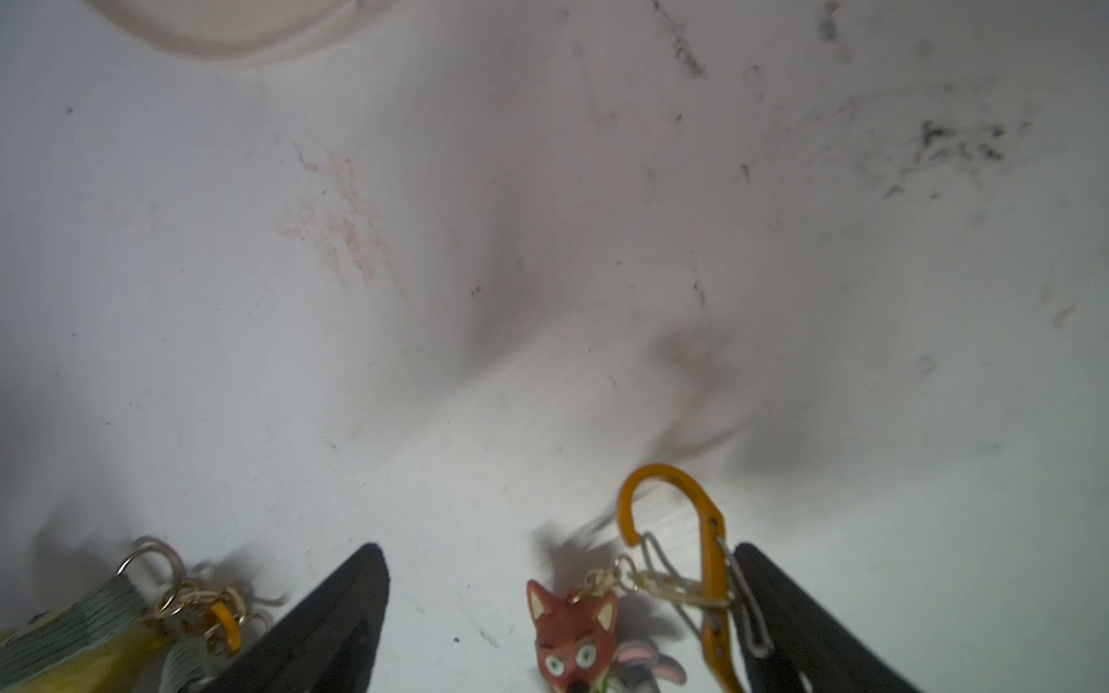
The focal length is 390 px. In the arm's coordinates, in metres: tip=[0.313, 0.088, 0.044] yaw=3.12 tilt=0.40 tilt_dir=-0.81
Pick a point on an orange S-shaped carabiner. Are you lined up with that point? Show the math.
Orange S-shaped carabiner: pixel (714, 571)
Where the gripper would land: (586, 493)
Gap right in the image ≈ 0.038 m
Gap up in the image ≈ -0.010 m
Image right, in the arm's axes = (cos(yaw), sin(yaw)) = (cos(3.12), sin(3.12)) = (-1.000, 0.022)
Image up, in the arm's axes = (-sin(yaw), cos(yaw)) = (-0.022, -1.000)
Move = gap right * image right + gap up * image up = 0.038 * (-1.000, 0.022) + (-0.010) * (-0.022, -1.000) = (-0.038, 0.011) m
New position = tip + move = (0.313, 0.088) + (-0.038, 0.011) = (0.275, 0.099) m
Length of the move = sqrt((-0.038)^2 + 0.011^2) = 0.040 m
Lined up (within 0.02 m)? 0.040 >= 0.02, so no
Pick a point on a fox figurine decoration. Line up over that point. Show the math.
Fox figurine decoration: pixel (575, 622)
Where the gripper would land: (586, 493)
Gap right in the image ≈ 0.001 m
Gap up in the image ≈ -0.029 m
Image right, in the arm's axes = (cos(yaw), sin(yaw)) = (cos(3.12), sin(3.12)) = (-1.000, 0.022)
Image up, in the arm's axes = (-sin(yaw), cos(yaw)) = (-0.022, -1.000)
Move = gap right * image right + gap up * image up = 0.001 * (-1.000, 0.022) + (-0.029) * (-0.022, -1.000) = (0.000, 0.029) m
New position = tip + move = (0.313, 0.088) + (0.000, 0.029) = (0.313, 0.117) m
Length of the move = sqrt(0.000^2 + 0.029^2) = 0.029 m
Lined up already (within 0.02 m)? 0.029 >= 0.02, so no
